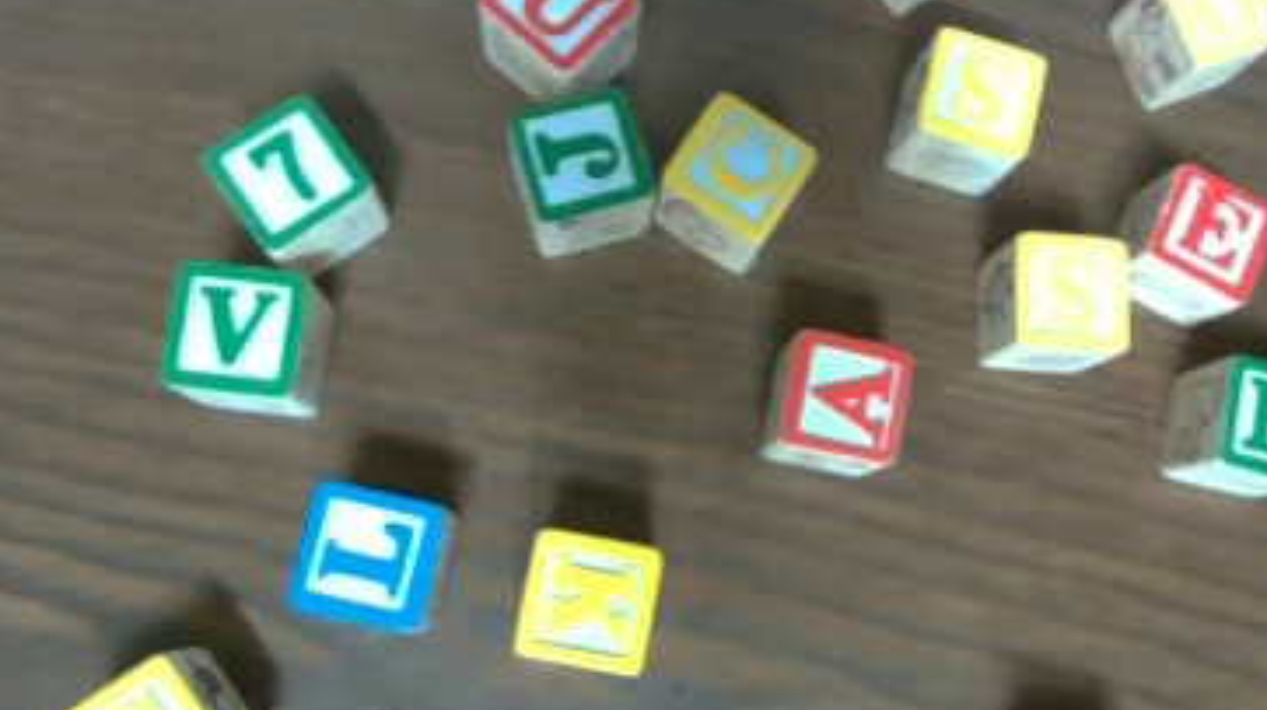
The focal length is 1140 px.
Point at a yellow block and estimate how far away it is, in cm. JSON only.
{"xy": [596, 578], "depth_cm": 26.7}
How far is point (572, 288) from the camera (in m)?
0.306
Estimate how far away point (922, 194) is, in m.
0.321
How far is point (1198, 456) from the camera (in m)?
0.300
